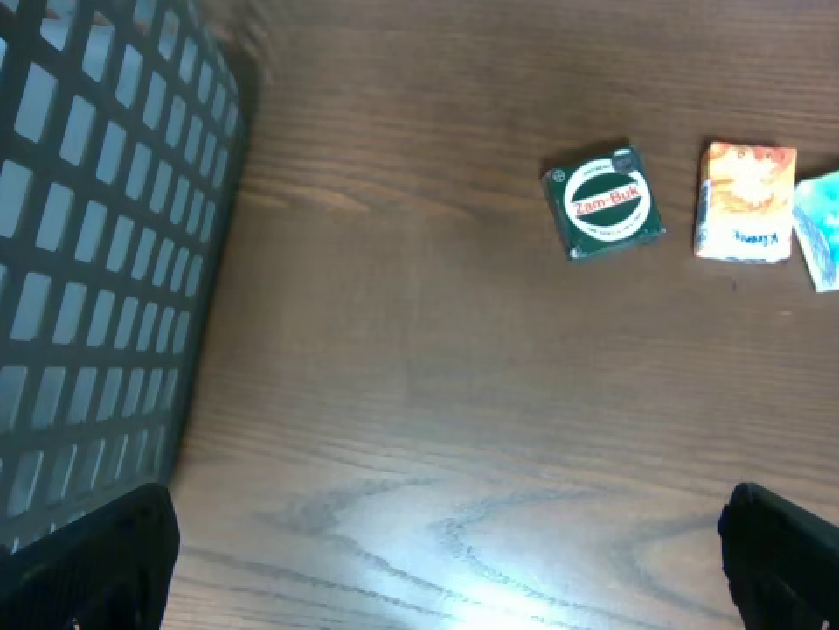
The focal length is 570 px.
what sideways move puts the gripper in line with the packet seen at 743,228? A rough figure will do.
Right: 193 mm.

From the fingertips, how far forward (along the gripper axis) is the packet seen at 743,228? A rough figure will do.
Around 279 mm.

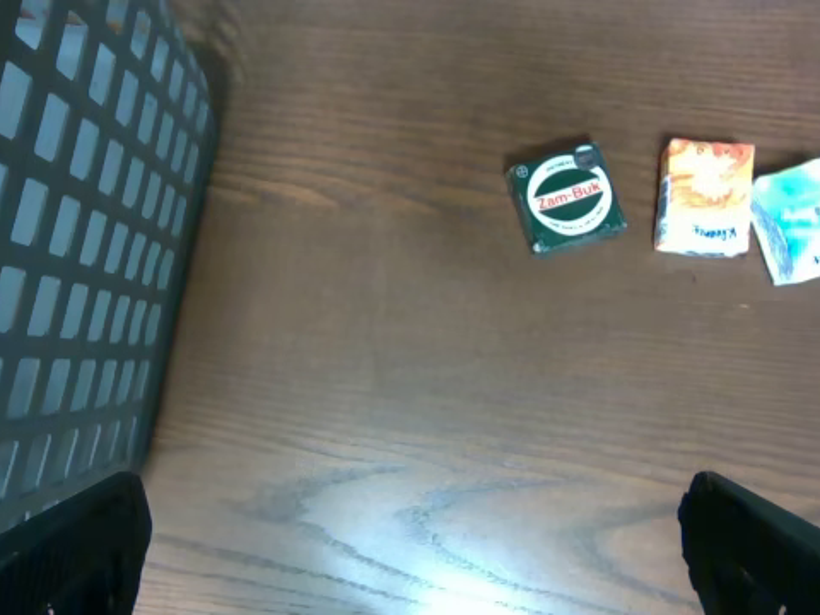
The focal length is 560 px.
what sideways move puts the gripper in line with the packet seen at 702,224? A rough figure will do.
Right: 193 mm.

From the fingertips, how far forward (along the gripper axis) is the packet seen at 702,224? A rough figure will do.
Around 279 mm.

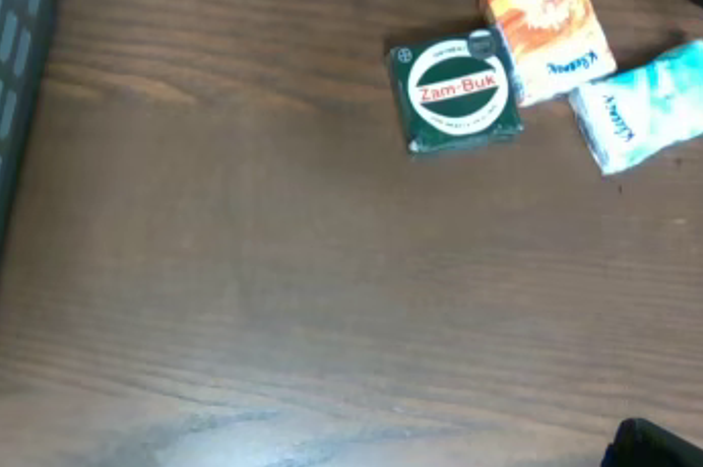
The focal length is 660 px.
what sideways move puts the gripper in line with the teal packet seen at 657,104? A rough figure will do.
Right: 203 mm.

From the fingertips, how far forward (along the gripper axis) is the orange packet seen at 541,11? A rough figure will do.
Around 316 mm.

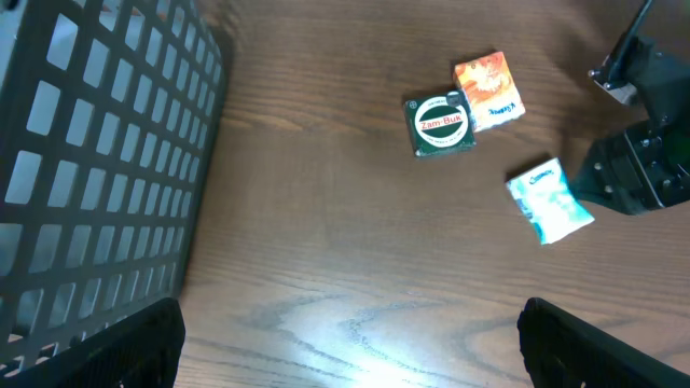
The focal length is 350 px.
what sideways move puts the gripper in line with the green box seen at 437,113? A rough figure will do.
Right: 95 mm.

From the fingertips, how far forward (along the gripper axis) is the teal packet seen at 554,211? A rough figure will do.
Around 243 mm.

